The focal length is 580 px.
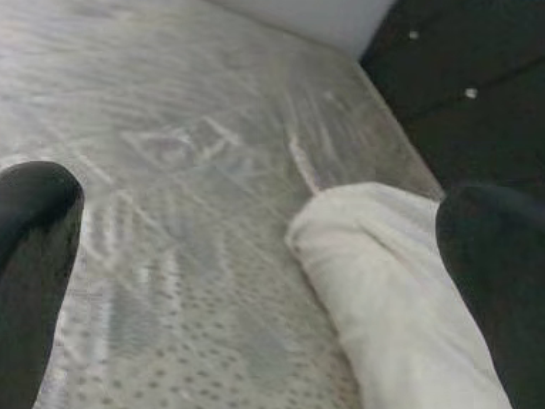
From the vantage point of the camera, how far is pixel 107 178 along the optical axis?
0.709 meters

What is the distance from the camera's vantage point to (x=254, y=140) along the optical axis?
97.1 centimetres

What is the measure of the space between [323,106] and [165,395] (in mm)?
815

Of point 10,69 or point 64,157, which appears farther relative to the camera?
point 10,69

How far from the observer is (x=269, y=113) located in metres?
1.077

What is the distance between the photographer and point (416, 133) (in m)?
1.286

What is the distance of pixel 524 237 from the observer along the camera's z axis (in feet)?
0.277

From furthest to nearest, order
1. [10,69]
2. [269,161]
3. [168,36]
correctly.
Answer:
[168,36], [269,161], [10,69]

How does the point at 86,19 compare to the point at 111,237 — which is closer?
the point at 111,237

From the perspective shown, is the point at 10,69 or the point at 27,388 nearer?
the point at 27,388

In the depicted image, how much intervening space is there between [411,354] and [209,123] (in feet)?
1.702

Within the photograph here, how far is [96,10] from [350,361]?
791mm

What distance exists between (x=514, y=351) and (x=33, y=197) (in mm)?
74

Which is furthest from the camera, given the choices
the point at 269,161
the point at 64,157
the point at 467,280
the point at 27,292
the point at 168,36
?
the point at 168,36

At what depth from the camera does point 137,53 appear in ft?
3.274

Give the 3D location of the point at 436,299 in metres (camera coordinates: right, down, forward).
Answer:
(0.165, 0.095, 0.604)

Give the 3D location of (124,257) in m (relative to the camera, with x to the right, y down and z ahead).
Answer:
(-0.164, 0.057, 0.628)

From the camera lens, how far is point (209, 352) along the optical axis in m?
0.594

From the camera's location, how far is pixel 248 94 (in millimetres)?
1090

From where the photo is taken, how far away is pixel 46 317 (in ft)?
0.288

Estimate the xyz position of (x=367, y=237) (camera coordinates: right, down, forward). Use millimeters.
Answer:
(111, 37, 694)

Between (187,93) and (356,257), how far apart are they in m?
0.464

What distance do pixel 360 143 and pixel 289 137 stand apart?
0.192 metres
